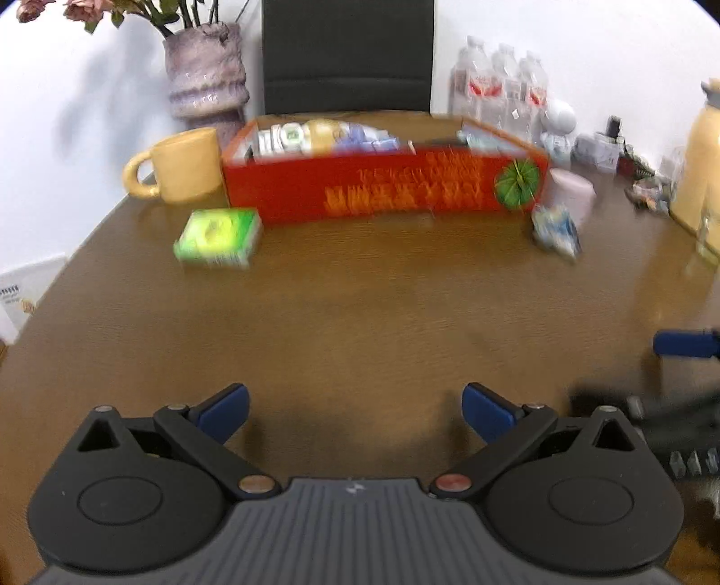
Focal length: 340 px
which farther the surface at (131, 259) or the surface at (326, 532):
the surface at (131, 259)
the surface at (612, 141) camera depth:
57.1 cm
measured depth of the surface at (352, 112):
43.3 cm
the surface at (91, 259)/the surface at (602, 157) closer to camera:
the surface at (91, 259)
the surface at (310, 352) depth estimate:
18.5 cm
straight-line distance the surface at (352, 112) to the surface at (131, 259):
35.6 cm
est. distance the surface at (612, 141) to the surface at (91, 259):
101.6 cm
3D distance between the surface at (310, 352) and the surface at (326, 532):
14.0 cm
